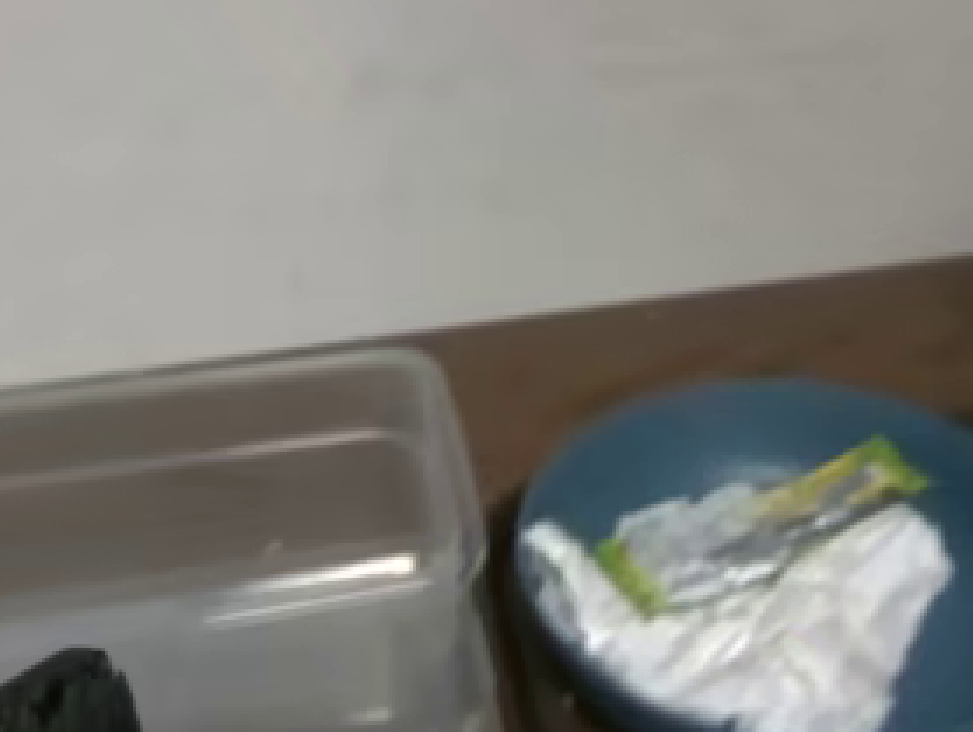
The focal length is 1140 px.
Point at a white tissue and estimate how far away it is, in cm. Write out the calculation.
Pixel: (775, 663)
Opposite edges: (576, 639), (919, 623)
Span in pixels = sqrt((919 - 576)^2 + (639 - 623)^2) = 343 px
Real span ≈ 12.7 cm
Distance = focal length * real span / span in pixels = 1140 * 12.7 / 343 = 42.2 cm
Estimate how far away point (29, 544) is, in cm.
41.9
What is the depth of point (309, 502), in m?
0.43
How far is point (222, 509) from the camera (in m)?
0.42
